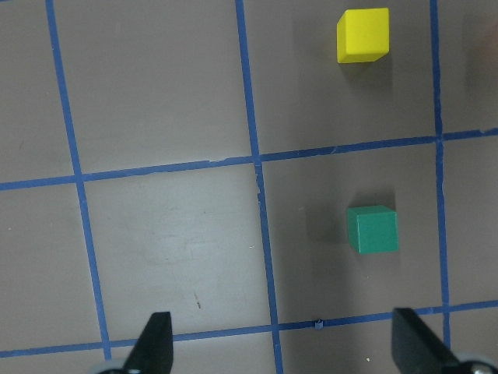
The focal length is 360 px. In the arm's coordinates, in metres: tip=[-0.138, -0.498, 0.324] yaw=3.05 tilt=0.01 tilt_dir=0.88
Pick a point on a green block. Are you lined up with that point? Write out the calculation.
Green block: at (373, 230)
Spot straight below the gripper: (262, 202)
Gap right in the picture ≈ 0.134 m
Gap up in the picture ≈ -0.028 m
Picture right, in the arm's axes = (cos(yaw), sin(yaw)) = (cos(3.05), sin(3.05)) = (-0.996, 0.091)
Picture up, in the arm's axes = (-sin(yaw), cos(yaw)) = (-0.091, -0.996)
Move = gap right × picture right + gap up × picture up = 0.134 × (-0.996, 0.091) + (-0.028) × (-0.091, -0.996) = (-0.131, 0.040) m
New position = tip + move = (-0.138, -0.498) + (-0.131, 0.040) = (-0.269, -0.458) m
Distance to move = √((-0.131)² + 0.040²) = 0.137 m
Lined up (within 0.02 m)? 0.137 ≥ 0.02, so no
